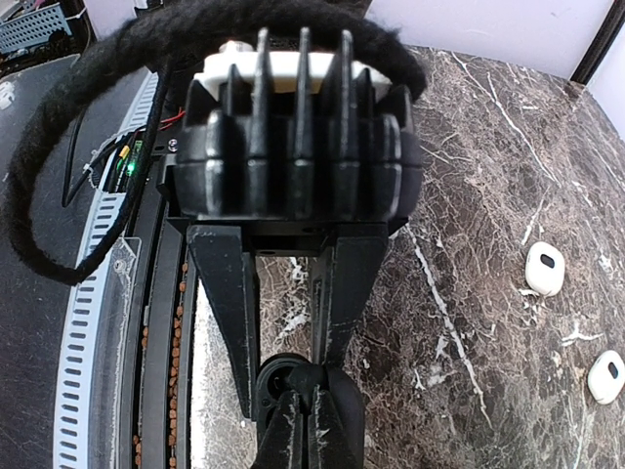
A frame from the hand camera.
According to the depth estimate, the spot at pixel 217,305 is 0.111 m from the camera.
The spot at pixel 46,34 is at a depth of 0.464 m.
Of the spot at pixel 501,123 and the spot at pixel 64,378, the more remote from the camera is the spot at pixel 501,123.
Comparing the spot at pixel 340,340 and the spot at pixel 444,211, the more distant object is the spot at pixel 444,211.
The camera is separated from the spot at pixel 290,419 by 0.075 m.
